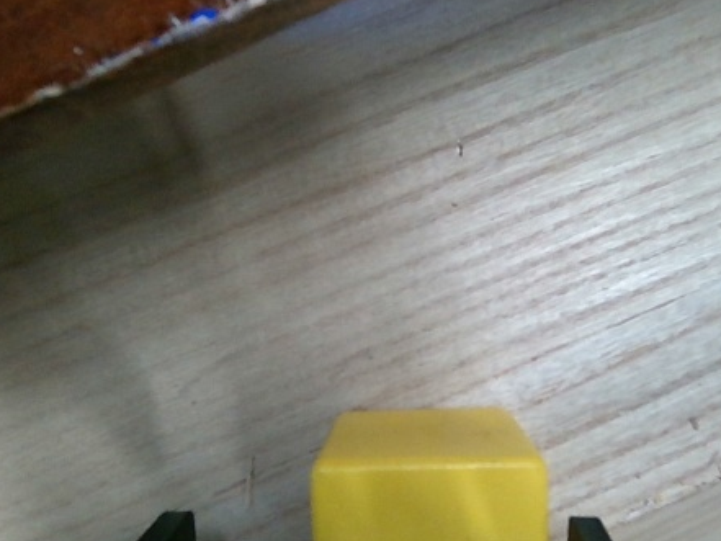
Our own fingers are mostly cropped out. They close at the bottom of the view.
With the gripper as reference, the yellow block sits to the right.
